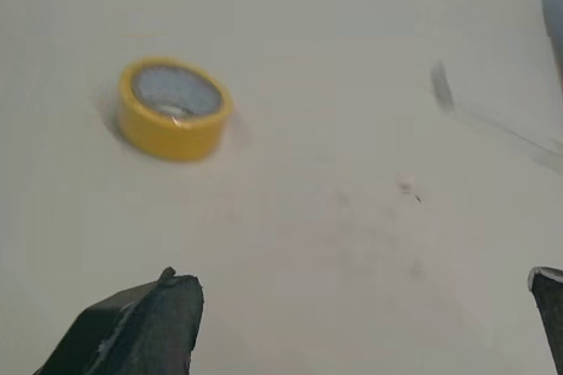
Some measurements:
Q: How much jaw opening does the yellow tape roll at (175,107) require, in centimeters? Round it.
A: approximately 4 cm
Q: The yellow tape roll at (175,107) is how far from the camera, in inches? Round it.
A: approximately 8 in
